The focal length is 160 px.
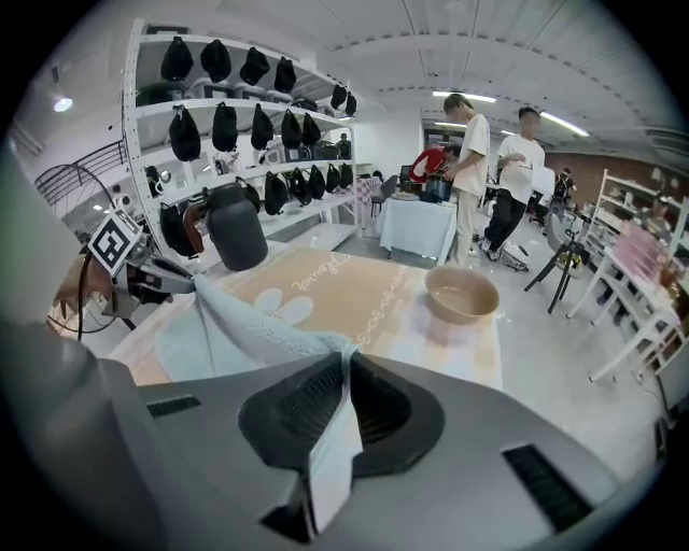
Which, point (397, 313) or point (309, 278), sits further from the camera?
point (309, 278)

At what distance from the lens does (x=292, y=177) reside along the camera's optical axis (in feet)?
3.416

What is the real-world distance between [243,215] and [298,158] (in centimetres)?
125.7

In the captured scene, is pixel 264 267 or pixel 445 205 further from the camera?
pixel 445 205

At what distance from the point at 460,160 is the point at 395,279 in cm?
146.3

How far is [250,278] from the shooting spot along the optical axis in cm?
36.7

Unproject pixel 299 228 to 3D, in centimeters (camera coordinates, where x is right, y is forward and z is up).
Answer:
(-65.3, 212.0, 61.2)

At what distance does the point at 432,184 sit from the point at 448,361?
171.9cm

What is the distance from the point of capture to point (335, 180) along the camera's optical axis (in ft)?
4.777

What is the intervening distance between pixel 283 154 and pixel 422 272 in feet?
4.534

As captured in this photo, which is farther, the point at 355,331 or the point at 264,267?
the point at 264,267

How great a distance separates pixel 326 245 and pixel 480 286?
1688mm

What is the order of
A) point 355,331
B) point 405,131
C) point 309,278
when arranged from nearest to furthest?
1. point 355,331
2. point 309,278
3. point 405,131

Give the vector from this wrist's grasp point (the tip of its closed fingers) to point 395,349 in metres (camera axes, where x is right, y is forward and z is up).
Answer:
(0.071, 0.094, -0.048)

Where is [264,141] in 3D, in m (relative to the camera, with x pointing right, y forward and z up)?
(-0.487, 0.730, 0.773)

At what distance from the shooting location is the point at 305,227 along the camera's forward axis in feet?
7.262

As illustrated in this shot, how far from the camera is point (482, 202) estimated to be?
345.8 cm

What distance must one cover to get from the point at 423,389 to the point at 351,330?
175mm

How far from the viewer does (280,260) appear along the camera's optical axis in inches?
16.73

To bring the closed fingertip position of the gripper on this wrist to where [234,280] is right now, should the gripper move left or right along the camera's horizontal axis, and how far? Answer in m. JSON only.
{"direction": "left", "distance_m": 0.281}

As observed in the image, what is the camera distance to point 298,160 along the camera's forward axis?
4.063 feet

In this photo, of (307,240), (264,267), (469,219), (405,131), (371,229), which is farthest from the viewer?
(405,131)

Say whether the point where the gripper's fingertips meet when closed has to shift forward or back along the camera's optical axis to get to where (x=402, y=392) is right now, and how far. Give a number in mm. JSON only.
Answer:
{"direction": "back", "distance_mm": 45}

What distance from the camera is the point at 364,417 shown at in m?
0.087

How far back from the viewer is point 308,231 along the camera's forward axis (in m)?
2.197

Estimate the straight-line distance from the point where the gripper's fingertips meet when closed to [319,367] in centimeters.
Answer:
2.2

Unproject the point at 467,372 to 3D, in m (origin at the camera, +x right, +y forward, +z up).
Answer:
(0.150, 0.156, -0.124)
